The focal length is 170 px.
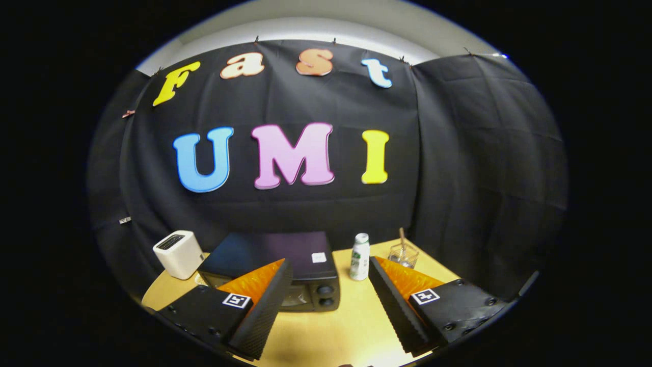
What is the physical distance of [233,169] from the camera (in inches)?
27.00

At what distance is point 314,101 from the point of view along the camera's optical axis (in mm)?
751

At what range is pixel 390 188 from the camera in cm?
95.4

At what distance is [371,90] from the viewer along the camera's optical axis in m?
0.832

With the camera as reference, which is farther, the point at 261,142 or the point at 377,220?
the point at 377,220

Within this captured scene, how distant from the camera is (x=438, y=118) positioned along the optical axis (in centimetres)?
82.8

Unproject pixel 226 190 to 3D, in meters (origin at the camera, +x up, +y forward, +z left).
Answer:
(-0.004, 0.688, 0.496)

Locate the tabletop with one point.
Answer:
(326, 325)

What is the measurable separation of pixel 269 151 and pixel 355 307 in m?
0.772

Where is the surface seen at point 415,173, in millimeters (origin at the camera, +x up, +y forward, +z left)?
(127, 1006, -569)

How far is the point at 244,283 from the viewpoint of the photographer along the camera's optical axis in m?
0.087

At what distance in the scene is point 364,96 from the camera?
0.826m

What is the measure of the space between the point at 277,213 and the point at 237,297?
0.751m

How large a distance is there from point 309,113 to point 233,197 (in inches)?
23.68

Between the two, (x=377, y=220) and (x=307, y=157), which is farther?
(x=377, y=220)

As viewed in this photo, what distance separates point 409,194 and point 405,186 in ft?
0.250

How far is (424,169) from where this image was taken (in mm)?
970

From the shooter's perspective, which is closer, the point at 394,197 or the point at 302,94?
the point at 302,94
